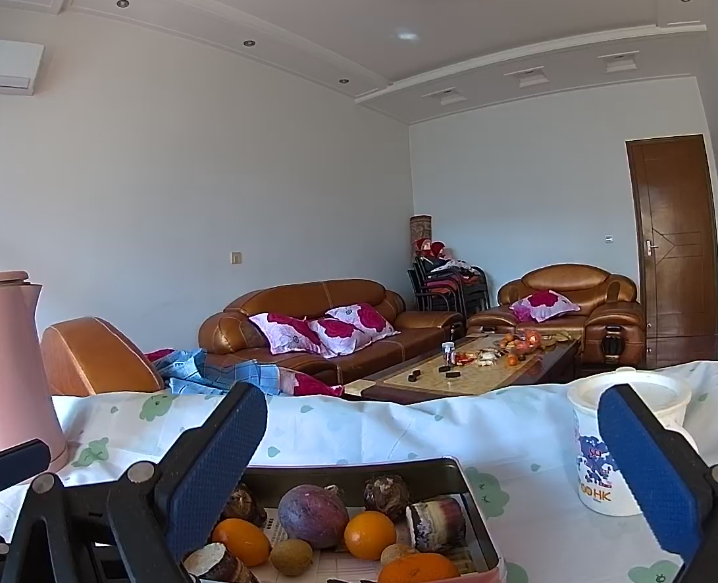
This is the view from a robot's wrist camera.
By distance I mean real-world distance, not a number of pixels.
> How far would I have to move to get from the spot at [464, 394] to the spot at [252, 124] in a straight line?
About 280.3 cm.
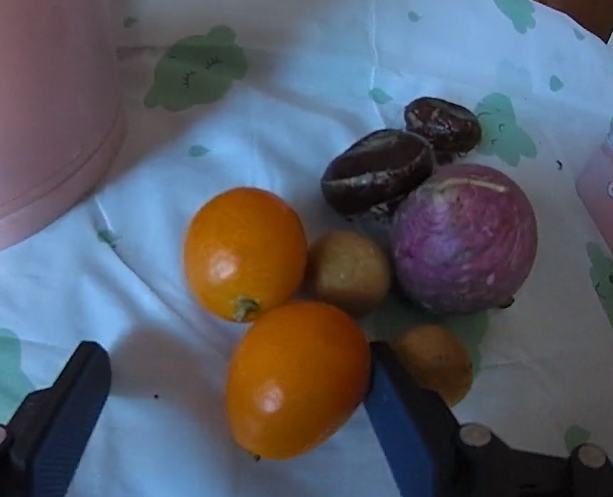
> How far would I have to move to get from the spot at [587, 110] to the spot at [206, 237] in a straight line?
About 31.0 cm.
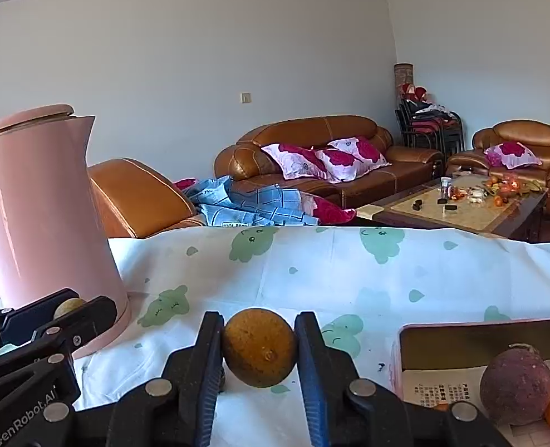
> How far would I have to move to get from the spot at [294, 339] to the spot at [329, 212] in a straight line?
About 148.1 cm.
